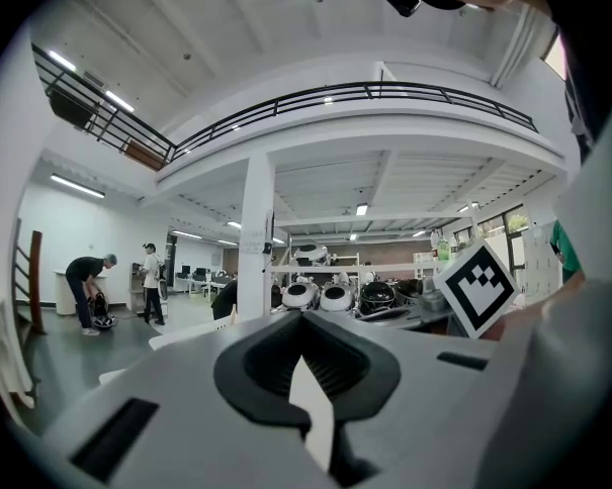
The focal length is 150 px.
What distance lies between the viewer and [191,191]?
8.340 ft

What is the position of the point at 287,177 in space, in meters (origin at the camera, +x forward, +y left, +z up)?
(2.420, 0.304, 1.134)

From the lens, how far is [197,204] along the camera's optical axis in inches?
122.33

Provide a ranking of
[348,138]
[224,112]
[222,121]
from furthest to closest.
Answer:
[224,112] → [222,121] → [348,138]

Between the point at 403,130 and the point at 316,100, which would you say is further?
the point at 316,100

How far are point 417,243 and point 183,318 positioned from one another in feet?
23.069

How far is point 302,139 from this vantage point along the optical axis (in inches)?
54.63

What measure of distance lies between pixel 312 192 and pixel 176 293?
18.733 ft

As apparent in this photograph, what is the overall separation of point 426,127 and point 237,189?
3.008m

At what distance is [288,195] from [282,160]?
1486mm

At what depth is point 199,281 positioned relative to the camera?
4689 millimetres

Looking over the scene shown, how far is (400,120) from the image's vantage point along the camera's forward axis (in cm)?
117.6

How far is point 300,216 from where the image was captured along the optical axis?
4257 mm

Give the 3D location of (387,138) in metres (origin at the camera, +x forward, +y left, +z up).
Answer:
(1.256, -0.841, 1.070)

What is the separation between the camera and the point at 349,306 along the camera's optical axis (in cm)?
125.6

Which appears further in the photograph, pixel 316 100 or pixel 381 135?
pixel 316 100

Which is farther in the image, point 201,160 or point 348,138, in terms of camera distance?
point 201,160

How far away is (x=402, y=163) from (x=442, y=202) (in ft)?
7.564

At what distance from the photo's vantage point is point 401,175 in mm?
2235

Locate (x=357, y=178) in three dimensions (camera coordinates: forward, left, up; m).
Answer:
(2.410, -0.886, 1.129)

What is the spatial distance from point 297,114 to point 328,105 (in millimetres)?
343

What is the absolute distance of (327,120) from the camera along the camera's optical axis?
135.1 centimetres

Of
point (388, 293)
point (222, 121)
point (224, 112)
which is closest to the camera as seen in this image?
point (388, 293)
